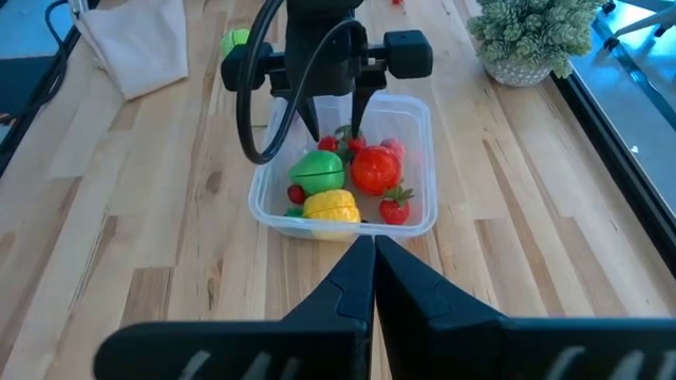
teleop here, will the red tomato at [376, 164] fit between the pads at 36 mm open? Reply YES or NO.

NO

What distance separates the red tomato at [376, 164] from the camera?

~361 mm

